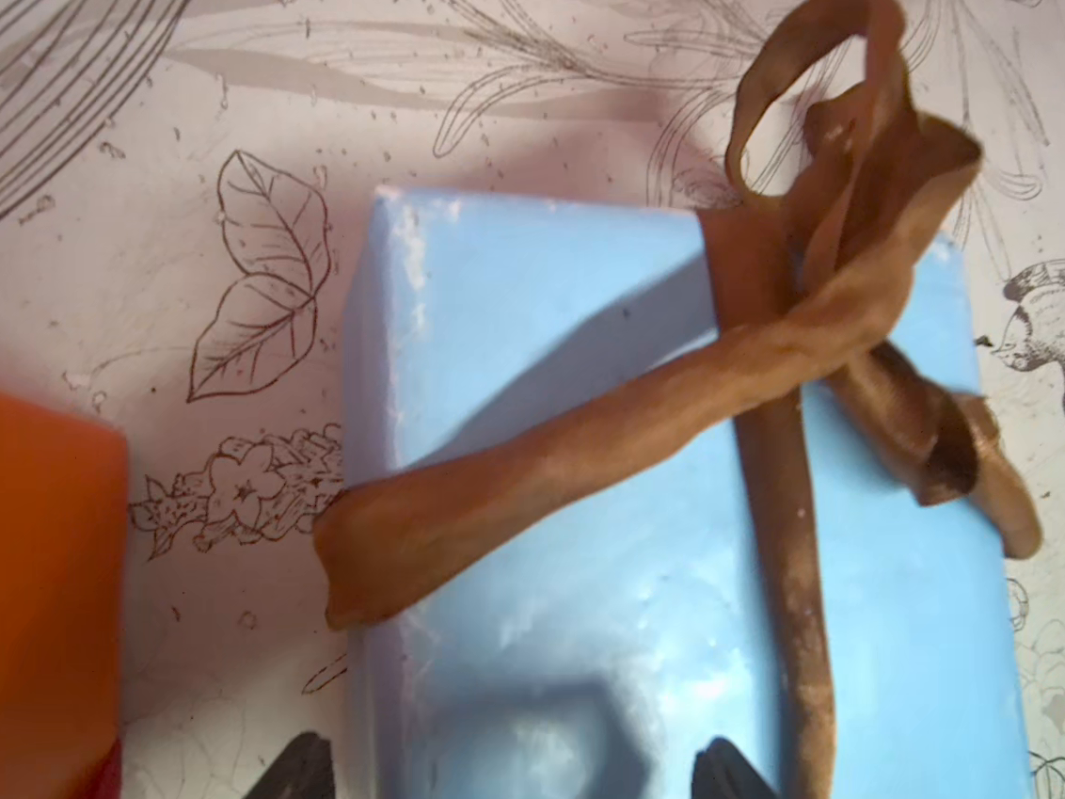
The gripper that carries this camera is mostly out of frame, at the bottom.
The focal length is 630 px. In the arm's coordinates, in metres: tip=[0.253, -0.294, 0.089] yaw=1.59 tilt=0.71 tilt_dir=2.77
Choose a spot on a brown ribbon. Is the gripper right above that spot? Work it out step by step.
Brown ribbon: pixel (406, 529)
Where the gripper would land: (513, 764)
Error right in the image ≈ -0.017 m
Error up in the image ≈ 0.034 m
Image right, in the arm's axes = (cos(yaw), sin(yaw)) = (cos(1.59), sin(1.59)) = (-0.019, 1.000)
Image up, in the arm's axes = (-sin(yaw), cos(yaw)) = (-1.000, -0.019)
Move = error right × image right + error up × image up = -0.017 × (-0.019, 1.000) + 0.034 × (-1.000, -0.019) = (-0.034, -0.018) m
Goal = tip + move = (0.253, -0.294) + (-0.034, -0.018) = (0.219, -0.312) m
Distance to move = √((-0.034)² + (-0.018)²) = 0.038 m
Lined up (within 0.02 m)? 0.038 ≥ 0.02, so no
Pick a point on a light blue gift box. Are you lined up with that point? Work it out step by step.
Light blue gift box: pixel (550, 686)
Where the gripper would land: (513, 764)
Error right in the image ≈ 0.006 m
Error up in the image ≈ 0.011 m
Image right, in the arm's axes = (cos(yaw), sin(yaw)) = (cos(1.59), sin(1.59)) = (-0.019, 1.000)
Image up, in the arm's axes = (-sin(yaw), cos(yaw)) = (-1.000, -0.019)
Move = error right × image right + error up × image up = 0.006 × (-0.019, 1.000) + 0.011 × (-1.000, -0.019) = (-0.011, 0.006) m
Goal = tip + move = (0.253, -0.294) + (-0.011, 0.006) = (0.242, -0.288) m
Distance to move = √((-0.011)² + 0.006²) = 0.013 m
Lined up (within 0.02 m)? 0.013 < 0.02, so yes
